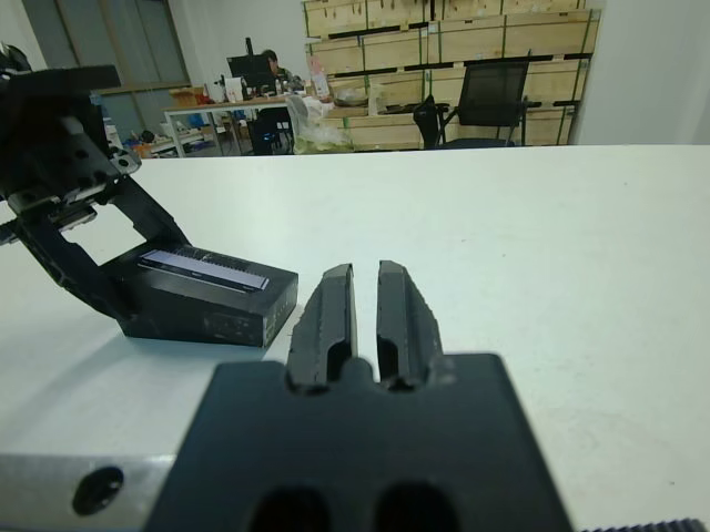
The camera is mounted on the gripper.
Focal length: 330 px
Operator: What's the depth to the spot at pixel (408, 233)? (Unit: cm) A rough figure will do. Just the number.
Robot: 33
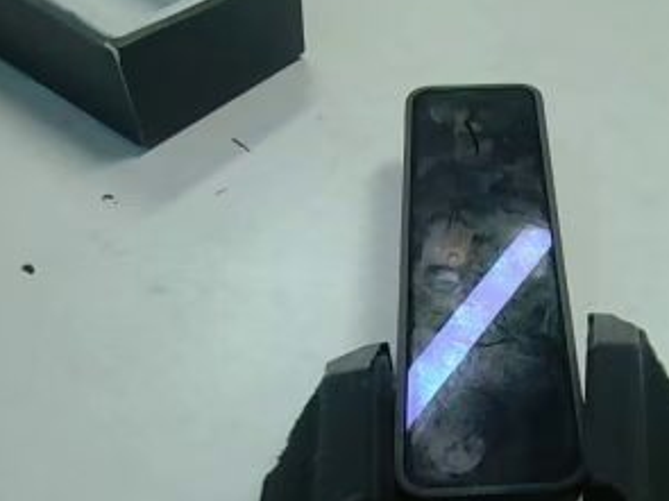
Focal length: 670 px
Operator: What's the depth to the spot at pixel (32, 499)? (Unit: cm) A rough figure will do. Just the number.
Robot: 13
